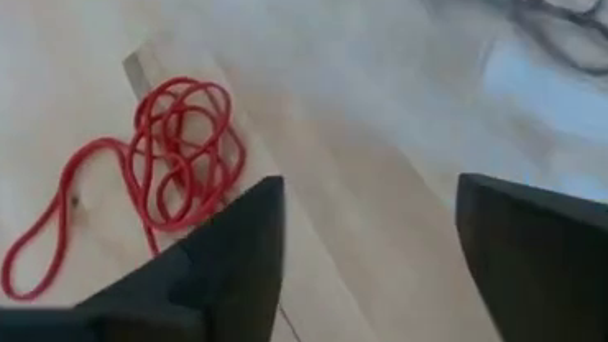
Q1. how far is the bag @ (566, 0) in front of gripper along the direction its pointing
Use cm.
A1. ~10.1 centimetres.

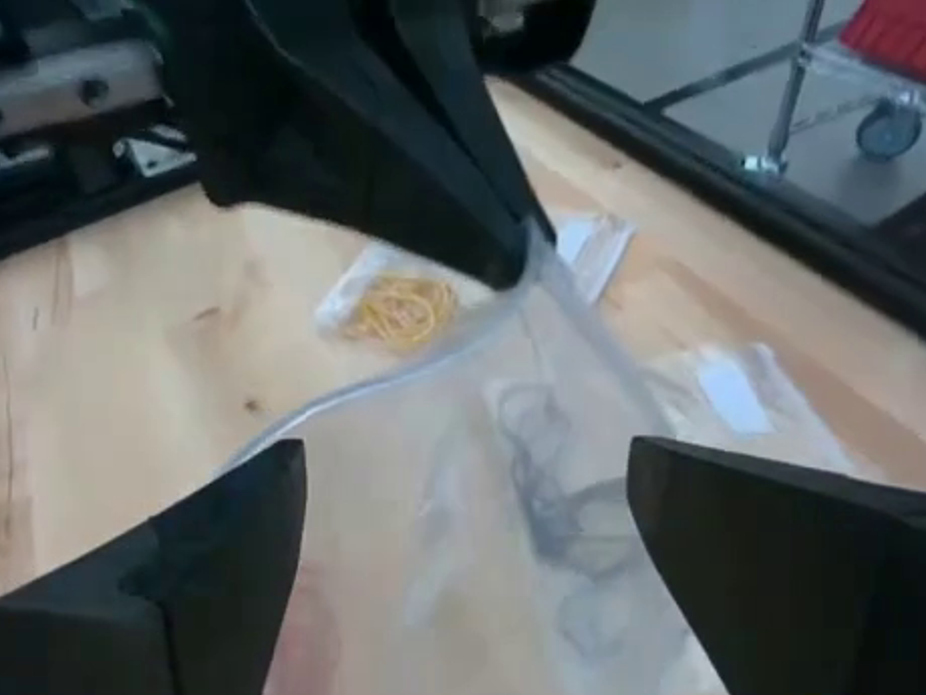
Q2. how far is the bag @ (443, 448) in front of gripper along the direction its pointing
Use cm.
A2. ~19.8 centimetres.

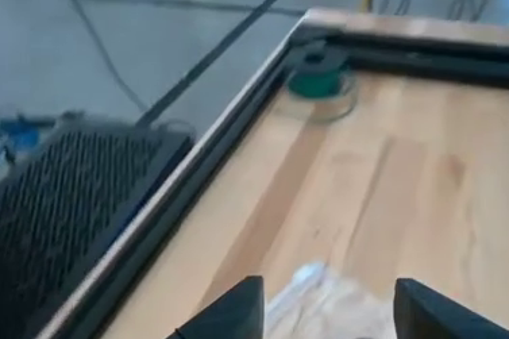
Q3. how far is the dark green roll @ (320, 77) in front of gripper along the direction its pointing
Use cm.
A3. ~41.6 centimetres.

